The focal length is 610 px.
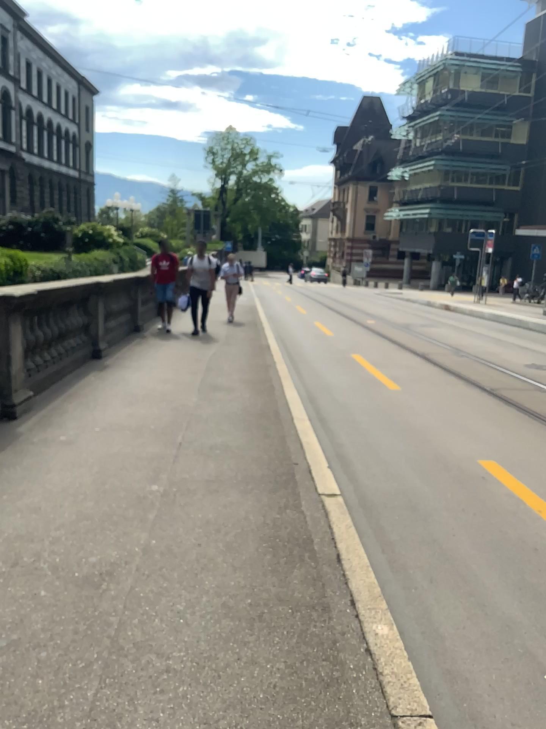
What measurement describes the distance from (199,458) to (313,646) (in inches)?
94.8

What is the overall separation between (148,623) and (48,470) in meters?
2.02

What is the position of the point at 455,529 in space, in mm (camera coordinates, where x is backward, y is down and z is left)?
(-3906, 1103, -1168)

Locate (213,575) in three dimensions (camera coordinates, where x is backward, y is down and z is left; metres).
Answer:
(-2.97, 1.06, 0.28)

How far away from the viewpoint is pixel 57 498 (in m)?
3.77

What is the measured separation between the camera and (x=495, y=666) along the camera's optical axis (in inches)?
101

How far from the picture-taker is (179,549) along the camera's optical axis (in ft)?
10.5

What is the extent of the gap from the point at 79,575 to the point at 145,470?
4.99 feet

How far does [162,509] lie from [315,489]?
1.08 metres

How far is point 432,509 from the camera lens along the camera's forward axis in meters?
4.26

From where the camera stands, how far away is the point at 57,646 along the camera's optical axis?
2.35 meters

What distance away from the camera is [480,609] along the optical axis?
2.98 meters

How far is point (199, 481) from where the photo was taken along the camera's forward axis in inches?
167

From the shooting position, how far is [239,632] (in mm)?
2523

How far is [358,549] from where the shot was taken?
3.39 metres

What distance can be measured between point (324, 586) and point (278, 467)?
5.85ft

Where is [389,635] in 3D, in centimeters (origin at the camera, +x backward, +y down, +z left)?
(-259, 117, -50)
